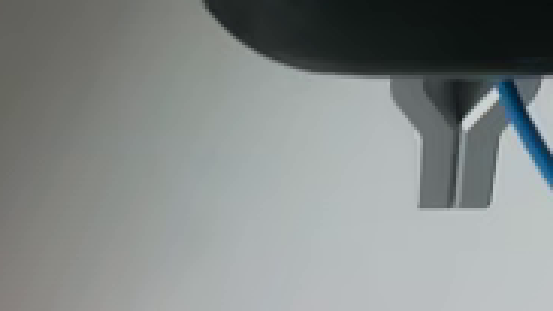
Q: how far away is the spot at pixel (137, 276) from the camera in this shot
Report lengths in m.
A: About 1.40 m from the camera.
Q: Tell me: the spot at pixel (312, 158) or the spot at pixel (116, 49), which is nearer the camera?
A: The spot at pixel (312, 158) is closer.
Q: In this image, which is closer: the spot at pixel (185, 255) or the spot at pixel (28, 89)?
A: I'd say the spot at pixel (185, 255).
